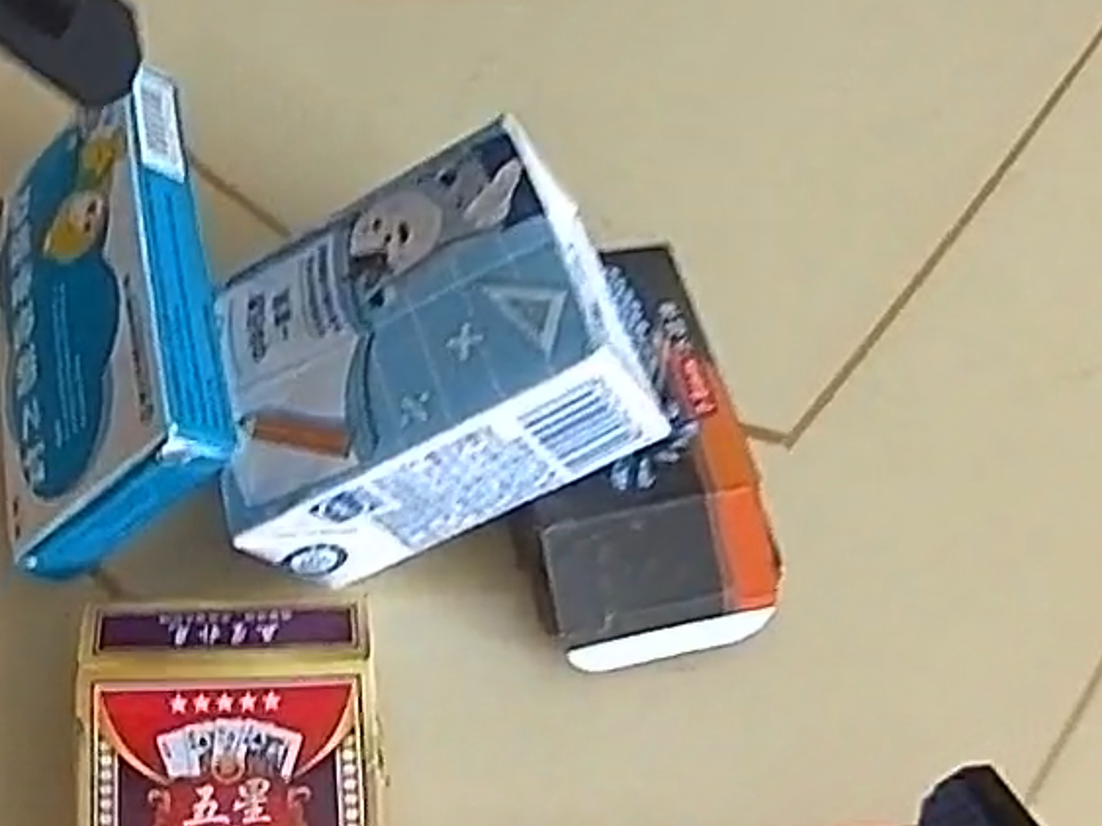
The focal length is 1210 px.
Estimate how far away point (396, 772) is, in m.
0.249
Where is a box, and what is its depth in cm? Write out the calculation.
Pixel: (431, 365)
Edges: (240, 440), (604, 270)
Size in the image = sqrt((604 - 240)^2 + (440 - 270)^2) = 402 px
Actual size ≈ 7.9 cm
Distance from the camera = focal length * actual size / size in the image = 1210 * 7.9 / 402 = 23.8 cm
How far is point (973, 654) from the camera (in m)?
0.264
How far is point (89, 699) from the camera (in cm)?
22.7
